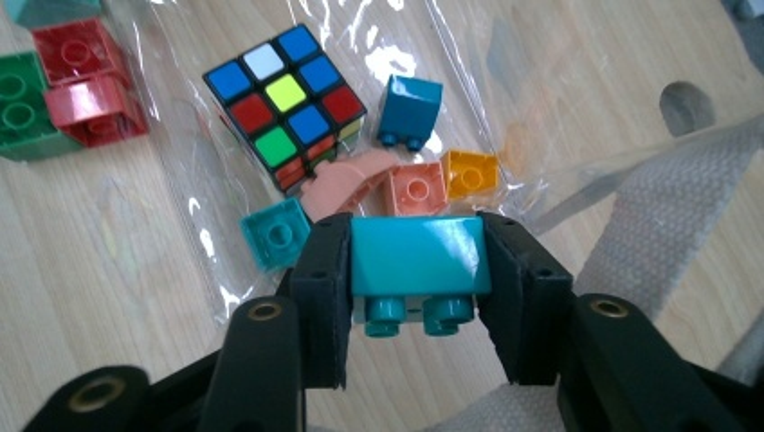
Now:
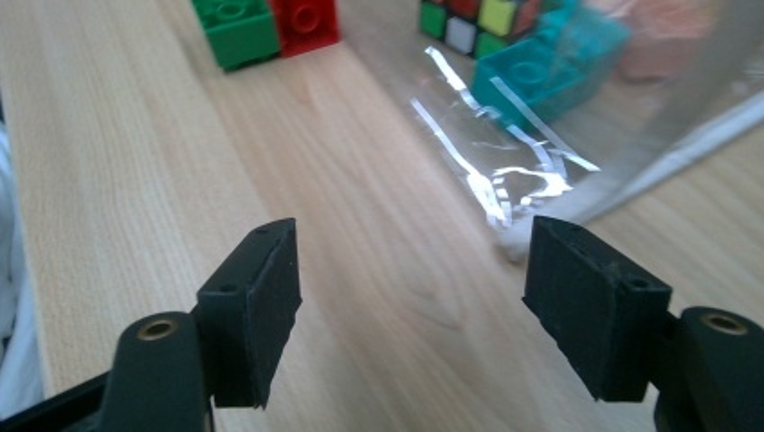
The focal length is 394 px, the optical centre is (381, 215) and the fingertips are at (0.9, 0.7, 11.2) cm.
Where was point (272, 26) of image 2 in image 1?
[65, 139]
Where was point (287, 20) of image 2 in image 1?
[84, 128]
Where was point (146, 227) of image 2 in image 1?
out of view
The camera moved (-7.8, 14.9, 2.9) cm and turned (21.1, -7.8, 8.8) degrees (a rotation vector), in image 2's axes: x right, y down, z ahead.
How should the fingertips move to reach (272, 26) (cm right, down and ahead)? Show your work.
Match in image 1: (65, 139)
Lens distortion: small
With the camera's turn undone = (65, 139) rotated by (-21.1, 7.8, -8.8) degrees = (144, 328)
Parallax in y = 328 - 26 = 302 px
Pixels from centre = 328 - 215 = 113 px
Depth = (focal length × move down - pixels from centre × move ahead) / parallax = (394 × 14.9 - 113 × 2.9) / 302 = (5870.6 - 327.7) / 302 = 5542.9 / 302 = 18.4 cm
Right of the camera = (x - centre x) × depth / focal length = (272 - 381) × 18.4 / 394 = -5.1 cm
Down from the camera = (y - centre y) × depth / focal length = (26 - 215) × 18.4 / 394 = -8.8 cm
From the fingertips = (right, down, depth) - fingertips = (-5.1, -8.8, 18.4) - (0.9, 0.7, 11.2) = (-6.0, -9.5, 7.2) cm
Between the fingers? no
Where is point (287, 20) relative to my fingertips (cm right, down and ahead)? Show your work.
Match in image 1: (84, 128)
Lens distortion: small
With the camera's turn undone = (84, 128) rotated by (-21.1, 7.8, -8.8) degrees = (161, 315)
Parallax in y = 315 - 20 = 295 px
Pixels from centre = 315 - 215 = 100 px
Depth = (focal length × move down - pixels from centre × move ahead) / parallax = (394 × 14.9 - 100 × 2.9) / 295 = (5870.6 - 290) / 295 = 5580.6 / 295 = 18.9 cm
Right of the camera = (x - centre x) × depth / focal length = (287 - 381) × 18.9 / 394 = -4.5 cm
Down from the camera = (y - centre y) × depth / focal length = (20 - 215) × 18.9 / 394 = -9.4 cm
From the fingertips = (right, down, depth) - fingertips = (-4.5, -9.4, 18.9) - (0.9, 0.7, 11.2) = (-5.4, -10.1, 7.7) cm
Between the fingers? no
